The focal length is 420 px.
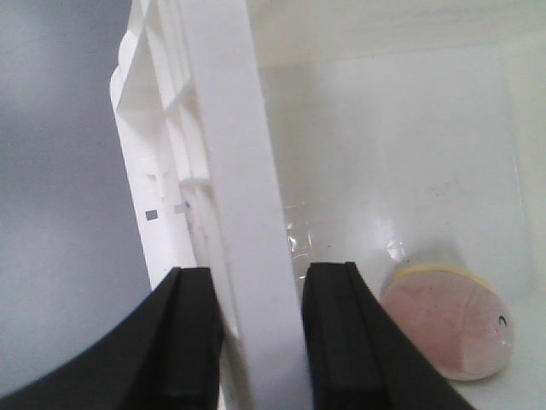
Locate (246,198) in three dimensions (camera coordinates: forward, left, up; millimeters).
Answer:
(88, 4, -3)

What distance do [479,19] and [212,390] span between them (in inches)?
13.61

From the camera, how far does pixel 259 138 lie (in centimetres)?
8.9

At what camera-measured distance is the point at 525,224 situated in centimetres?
41.7

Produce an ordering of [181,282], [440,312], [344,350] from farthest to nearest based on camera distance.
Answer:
[440,312], [181,282], [344,350]

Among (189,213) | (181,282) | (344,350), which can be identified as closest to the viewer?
(344,350)

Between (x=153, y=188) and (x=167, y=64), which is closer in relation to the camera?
(x=167, y=64)

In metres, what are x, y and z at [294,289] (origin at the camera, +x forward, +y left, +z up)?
(0.089, -0.007, -0.022)

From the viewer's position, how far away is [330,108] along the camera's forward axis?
36.4 centimetres

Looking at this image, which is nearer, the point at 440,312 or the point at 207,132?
the point at 207,132

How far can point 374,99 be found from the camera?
375 mm

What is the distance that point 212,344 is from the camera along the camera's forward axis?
0.273ft

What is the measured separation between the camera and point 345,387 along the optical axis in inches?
2.57

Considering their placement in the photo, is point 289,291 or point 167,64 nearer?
point 289,291

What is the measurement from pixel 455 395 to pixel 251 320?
0.127ft

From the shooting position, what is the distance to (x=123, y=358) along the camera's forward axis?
0.229 feet

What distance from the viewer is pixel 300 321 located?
0.089 meters

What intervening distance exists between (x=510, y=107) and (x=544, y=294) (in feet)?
0.604

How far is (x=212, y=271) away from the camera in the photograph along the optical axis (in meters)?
0.104

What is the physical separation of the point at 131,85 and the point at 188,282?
6.80 inches

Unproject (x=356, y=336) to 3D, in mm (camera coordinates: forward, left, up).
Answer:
(78, -17, -28)

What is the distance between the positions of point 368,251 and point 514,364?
0.430 feet

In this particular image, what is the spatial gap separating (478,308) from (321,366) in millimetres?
255
